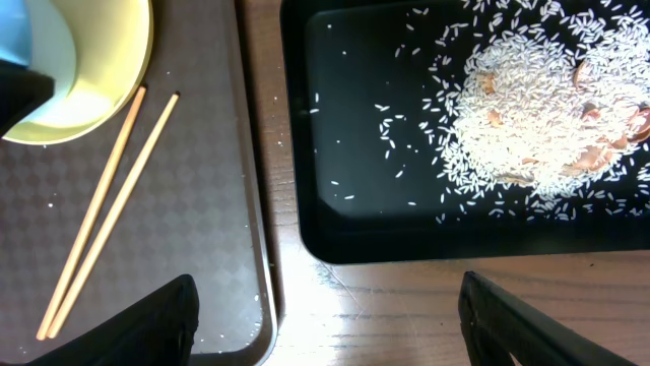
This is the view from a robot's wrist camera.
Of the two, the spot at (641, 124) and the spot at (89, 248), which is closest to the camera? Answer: spot at (641, 124)
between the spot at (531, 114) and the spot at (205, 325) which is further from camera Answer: spot at (205, 325)
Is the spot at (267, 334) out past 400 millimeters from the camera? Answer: No.
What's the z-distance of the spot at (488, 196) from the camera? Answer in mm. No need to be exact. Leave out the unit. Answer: 248
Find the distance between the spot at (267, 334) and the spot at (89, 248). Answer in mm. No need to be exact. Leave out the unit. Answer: 167
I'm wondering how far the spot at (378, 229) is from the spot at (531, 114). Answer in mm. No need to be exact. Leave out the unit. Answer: 138
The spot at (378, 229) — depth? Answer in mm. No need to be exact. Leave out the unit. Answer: 258
